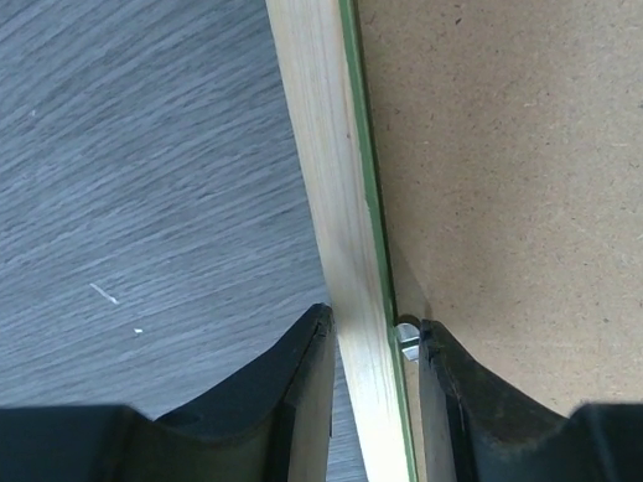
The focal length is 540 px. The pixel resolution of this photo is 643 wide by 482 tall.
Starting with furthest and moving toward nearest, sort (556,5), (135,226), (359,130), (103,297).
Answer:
(103,297)
(135,226)
(359,130)
(556,5)

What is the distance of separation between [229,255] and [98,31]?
6.9cm

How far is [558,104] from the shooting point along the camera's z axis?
11.2cm

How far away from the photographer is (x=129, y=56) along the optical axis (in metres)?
0.145

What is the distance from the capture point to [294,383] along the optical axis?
0.093 meters

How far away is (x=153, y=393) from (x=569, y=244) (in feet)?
0.549

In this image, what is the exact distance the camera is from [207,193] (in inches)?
6.34

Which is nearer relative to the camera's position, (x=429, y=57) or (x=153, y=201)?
(x=429, y=57)

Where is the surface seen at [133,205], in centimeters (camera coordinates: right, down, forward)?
(-5.6, -1.1, 17.0)

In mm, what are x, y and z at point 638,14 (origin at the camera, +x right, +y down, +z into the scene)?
(62, -44, 99)

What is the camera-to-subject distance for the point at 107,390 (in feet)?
0.735

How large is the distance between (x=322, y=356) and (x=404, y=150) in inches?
2.06

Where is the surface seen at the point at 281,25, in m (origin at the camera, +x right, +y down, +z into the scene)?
(-0.008, -0.047, 0.120)

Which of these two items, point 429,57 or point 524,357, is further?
point 524,357

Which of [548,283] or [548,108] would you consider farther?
[548,283]

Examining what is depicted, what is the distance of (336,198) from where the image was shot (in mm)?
138

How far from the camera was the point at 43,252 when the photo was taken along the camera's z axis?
0.191 meters

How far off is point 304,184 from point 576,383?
0.098 m

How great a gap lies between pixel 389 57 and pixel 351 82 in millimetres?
10

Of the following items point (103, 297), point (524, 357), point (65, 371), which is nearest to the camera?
point (524, 357)

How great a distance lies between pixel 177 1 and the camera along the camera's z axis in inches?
5.27

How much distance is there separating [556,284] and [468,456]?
0.304ft

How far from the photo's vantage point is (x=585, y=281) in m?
0.131
